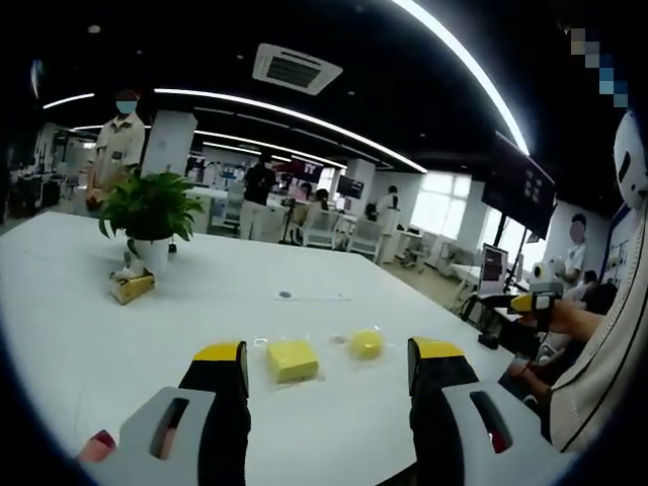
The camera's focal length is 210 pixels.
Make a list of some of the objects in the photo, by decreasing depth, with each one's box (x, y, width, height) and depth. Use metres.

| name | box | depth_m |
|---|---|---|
| white office chair | [402, 233, 35, 40] | 4.754 |
| black computer monitor | [337, 175, 27, 24] | 3.993 |
| black computer monitor | [289, 159, 34, 25] | 3.523 |
| white office chair | [346, 218, 37, 44] | 3.505 |
| white office chair | [253, 207, 33, 36] | 3.246 |
| white office chair | [302, 209, 38, 40] | 3.043 |
| white office chair | [223, 182, 22, 47] | 2.961 |
| white office chair | [187, 193, 26, 41] | 2.829 |
| ceiling air conditioner | [253, 44, 90, 51] | 1.853 |
| black computer monitor | [481, 244, 26, 37] | 0.855 |
| yellow round object | [350, 330, 33, 29] | 0.468 |
| yellow small box | [267, 340, 51, 43] | 0.355 |

